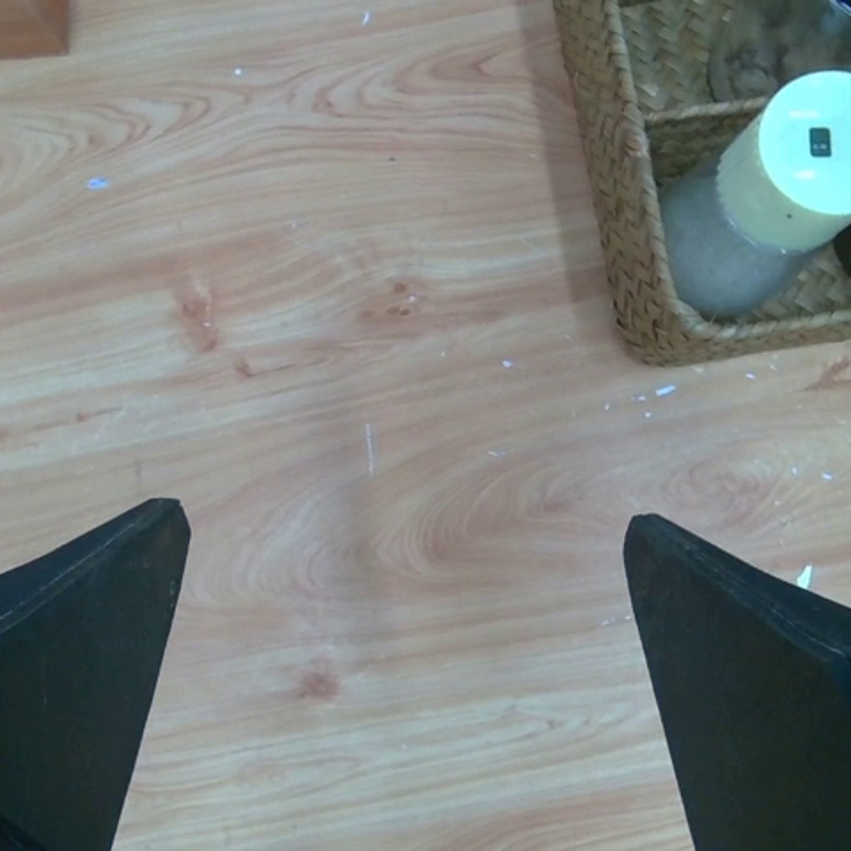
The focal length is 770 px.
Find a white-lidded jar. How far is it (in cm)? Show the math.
Location: (812, 167)
Endpoints: (734, 140), (826, 243)
Apparent span = √((826 − 734)² + (243 − 140)²) = 138 px
Real span ≈ 4.5 cm
Depth = focal length × real span / apparent span = 770 × 4.5 / 138 = 25.1 cm
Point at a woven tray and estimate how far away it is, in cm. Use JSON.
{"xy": [655, 124], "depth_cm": 28.9}
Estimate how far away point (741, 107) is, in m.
0.28
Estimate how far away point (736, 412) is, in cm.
33.5
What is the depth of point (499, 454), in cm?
33.6
